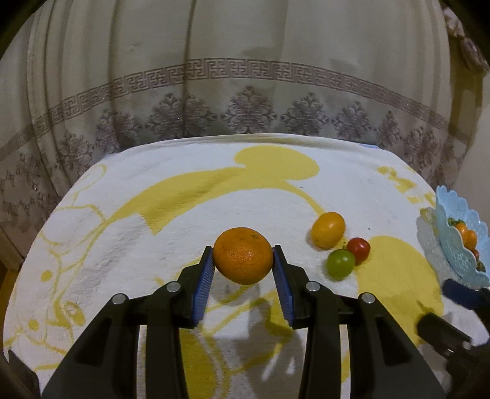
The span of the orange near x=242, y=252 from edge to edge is 3.7 cm.
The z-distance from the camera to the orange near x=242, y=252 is 10.3 cm.
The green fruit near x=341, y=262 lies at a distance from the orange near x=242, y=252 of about 10.5 cm.
